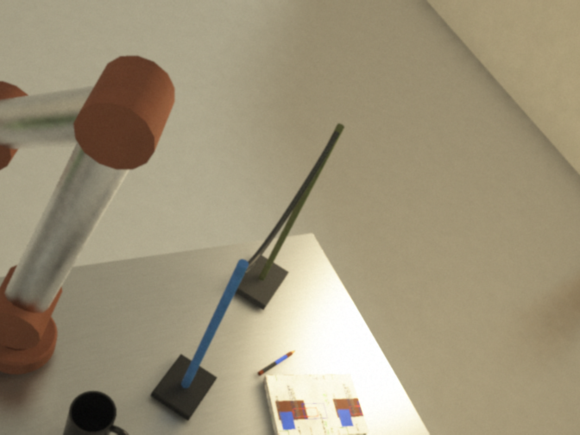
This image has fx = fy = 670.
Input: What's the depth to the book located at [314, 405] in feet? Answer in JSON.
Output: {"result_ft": 3.8}
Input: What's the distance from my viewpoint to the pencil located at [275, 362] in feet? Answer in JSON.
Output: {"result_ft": 4.0}
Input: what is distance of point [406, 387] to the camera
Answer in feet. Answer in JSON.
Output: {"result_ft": 7.4}
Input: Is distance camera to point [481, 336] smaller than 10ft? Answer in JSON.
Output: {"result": true}
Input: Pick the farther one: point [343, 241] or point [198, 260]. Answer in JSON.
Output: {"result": "point [343, 241]"}
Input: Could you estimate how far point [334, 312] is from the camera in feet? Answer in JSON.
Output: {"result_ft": 4.4}
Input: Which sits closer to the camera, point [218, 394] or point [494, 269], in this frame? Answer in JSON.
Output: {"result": "point [218, 394]"}
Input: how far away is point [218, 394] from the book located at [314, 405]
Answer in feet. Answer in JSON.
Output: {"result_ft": 0.6}
